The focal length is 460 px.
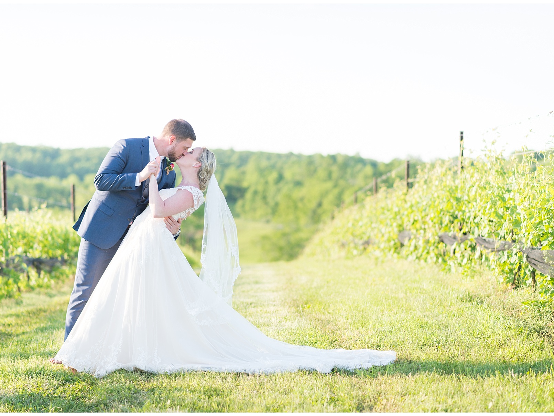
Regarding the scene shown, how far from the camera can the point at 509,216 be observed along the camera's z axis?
18.2ft

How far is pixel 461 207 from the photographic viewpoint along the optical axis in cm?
735

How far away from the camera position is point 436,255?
8602 mm

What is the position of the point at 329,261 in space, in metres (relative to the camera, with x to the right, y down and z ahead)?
(1.60, 1.65, 14.08)

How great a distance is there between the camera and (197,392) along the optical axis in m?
3.17

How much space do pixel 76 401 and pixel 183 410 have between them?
0.80m

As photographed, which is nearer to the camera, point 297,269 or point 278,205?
point 297,269

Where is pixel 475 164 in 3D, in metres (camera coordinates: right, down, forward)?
(3.03, -0.66, 7.06)

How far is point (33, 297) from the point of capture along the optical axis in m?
11.5

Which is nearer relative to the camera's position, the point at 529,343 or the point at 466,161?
the point at 529,343

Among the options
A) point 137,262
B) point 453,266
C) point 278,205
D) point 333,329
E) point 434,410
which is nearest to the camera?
point 434,410

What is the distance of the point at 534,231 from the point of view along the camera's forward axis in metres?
4.90

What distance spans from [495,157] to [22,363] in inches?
245

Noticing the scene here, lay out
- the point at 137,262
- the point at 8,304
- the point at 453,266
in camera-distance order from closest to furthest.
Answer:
1. the point at 137,262
2. the point at 453,266
3. the point at 8,304

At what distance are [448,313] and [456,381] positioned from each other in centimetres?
187

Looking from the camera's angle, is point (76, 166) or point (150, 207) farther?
point (76, 166)

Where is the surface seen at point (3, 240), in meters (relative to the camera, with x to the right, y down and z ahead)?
(-4.98, 0.59, 8.19)

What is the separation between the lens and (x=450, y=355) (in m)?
3.80

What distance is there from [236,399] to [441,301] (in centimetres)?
341

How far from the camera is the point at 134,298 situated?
12.6 ft

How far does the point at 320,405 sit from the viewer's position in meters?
2.92

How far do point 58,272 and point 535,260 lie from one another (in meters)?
10.6

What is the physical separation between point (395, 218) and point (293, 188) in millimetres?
57958
